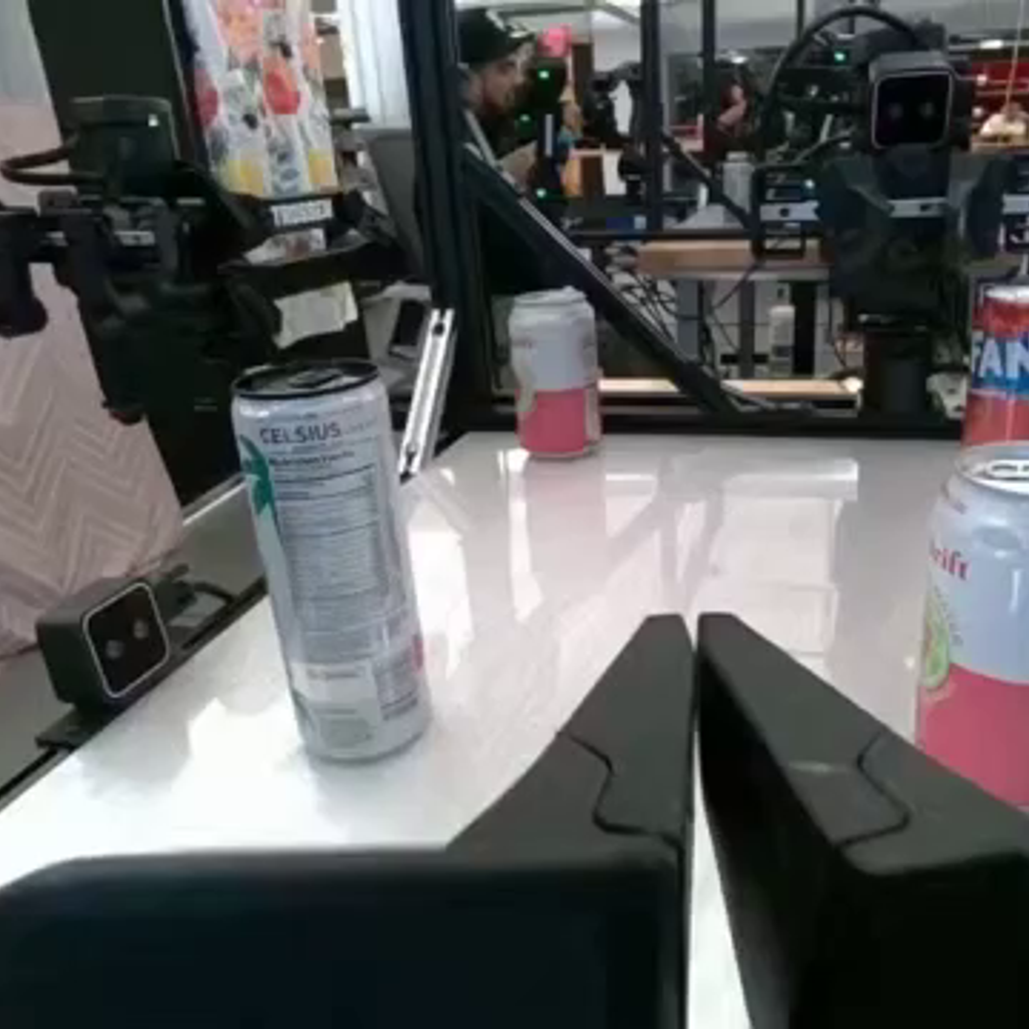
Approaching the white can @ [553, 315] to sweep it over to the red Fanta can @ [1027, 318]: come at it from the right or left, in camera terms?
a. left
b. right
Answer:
a
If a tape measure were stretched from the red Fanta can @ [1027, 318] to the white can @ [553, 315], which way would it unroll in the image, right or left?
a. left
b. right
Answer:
a
